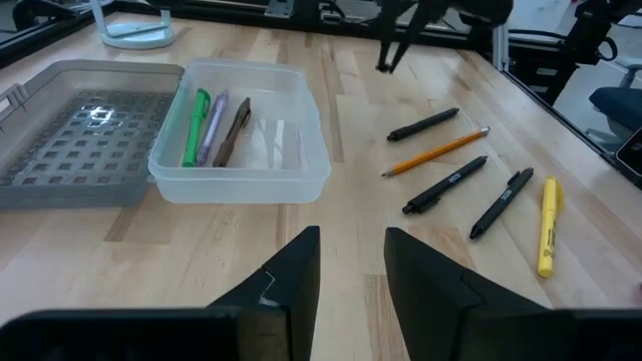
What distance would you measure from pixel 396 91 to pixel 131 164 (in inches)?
14.42

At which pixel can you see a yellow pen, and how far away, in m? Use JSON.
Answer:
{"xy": [547, 226], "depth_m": 0.277}

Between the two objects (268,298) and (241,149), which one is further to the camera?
(241,149)

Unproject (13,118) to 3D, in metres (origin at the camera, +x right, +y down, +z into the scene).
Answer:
(-0.263, -0.055, 0.272)

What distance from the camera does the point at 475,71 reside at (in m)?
0.600

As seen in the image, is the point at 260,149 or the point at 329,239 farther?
the point at 260,149

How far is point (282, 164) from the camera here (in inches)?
12.37

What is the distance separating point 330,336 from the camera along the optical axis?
0.197 m

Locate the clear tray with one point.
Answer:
[244,172]

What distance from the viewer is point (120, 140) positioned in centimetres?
30.9

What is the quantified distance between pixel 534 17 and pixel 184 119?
31.38 inches

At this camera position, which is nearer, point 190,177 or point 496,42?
point 190,177

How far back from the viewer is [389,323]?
0.207m

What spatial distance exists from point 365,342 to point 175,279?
0.130 m

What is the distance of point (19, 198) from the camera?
0.757ft

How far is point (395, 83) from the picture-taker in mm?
512

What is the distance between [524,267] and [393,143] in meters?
0.183

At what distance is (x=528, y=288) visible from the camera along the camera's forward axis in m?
0.240

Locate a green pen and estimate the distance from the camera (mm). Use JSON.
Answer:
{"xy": [196, 129], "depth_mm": 321}

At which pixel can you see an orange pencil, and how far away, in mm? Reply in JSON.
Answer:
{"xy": [435, 151], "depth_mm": 362}

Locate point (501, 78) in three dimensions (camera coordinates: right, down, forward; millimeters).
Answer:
(322, -191, 585)
